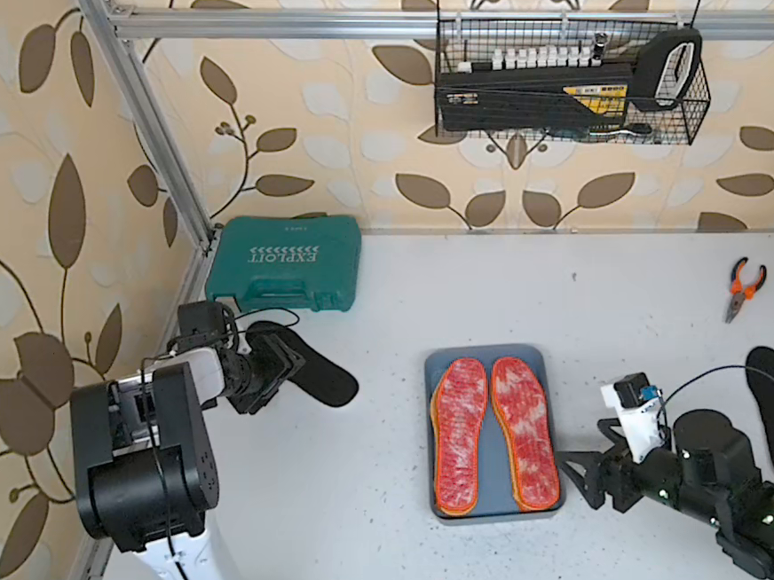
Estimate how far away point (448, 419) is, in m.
0.950
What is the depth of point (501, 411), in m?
0.968
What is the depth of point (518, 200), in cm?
121.3
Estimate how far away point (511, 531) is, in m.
0.883
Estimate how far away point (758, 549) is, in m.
0.602
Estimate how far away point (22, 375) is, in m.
0.792
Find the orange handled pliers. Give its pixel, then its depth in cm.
(739, 291), 113.1 cm
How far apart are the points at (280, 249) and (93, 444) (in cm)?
65.4
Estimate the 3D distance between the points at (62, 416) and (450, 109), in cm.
65.6
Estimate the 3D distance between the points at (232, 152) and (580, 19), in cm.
61.7
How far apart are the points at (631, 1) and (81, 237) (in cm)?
84.0
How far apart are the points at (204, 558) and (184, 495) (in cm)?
8.3
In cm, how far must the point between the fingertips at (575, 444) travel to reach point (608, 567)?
18.1
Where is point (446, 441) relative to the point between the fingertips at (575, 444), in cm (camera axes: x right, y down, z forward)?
-16.5, 2.2, 11.9
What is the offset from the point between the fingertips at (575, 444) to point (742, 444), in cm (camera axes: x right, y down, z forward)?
12.6, -4.5, -19.9
